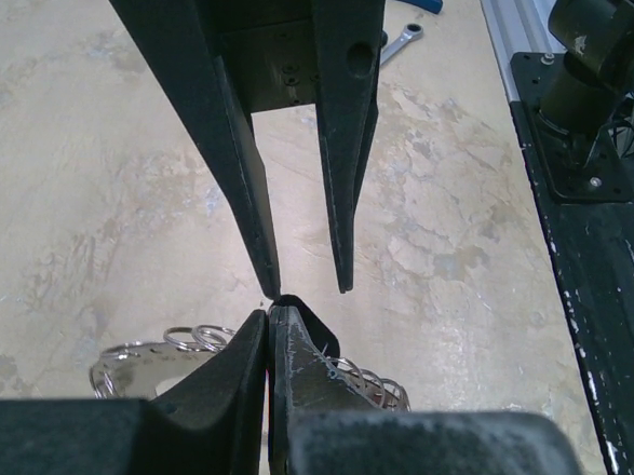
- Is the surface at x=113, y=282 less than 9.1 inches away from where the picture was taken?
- No.
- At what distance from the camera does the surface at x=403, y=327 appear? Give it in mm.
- Roughly 347 millimeters.
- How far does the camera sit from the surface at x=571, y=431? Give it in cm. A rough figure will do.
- 31 centimeters or so.
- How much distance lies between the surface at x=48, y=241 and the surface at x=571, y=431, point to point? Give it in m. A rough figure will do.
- Looks like 0.42 meters.
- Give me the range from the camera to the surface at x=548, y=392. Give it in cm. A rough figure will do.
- About 33 centimeters from the camera.
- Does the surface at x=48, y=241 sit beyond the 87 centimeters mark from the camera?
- No.
